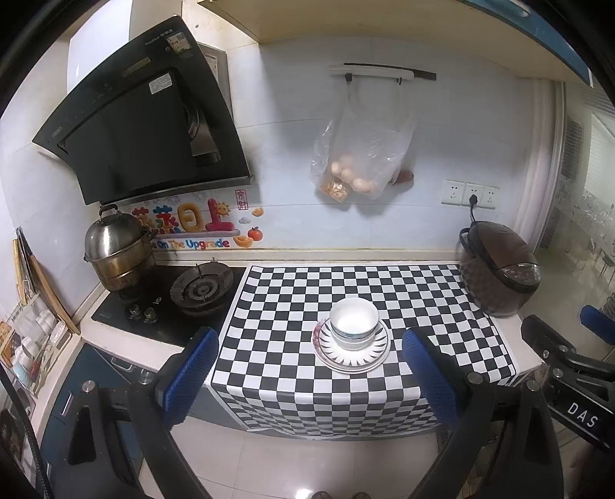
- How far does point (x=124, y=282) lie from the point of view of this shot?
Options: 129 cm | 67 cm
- 67 cm
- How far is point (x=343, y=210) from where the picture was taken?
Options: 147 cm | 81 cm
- 81 cm
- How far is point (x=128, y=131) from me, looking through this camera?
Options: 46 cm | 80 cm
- 46 cm
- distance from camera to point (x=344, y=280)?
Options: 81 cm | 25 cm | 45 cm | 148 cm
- 81 cm
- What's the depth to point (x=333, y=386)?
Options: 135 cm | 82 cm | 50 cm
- 50 cm
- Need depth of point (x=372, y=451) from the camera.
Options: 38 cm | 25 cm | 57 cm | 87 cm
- 87 cm
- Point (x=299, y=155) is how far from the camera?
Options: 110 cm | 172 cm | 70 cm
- 70 cm
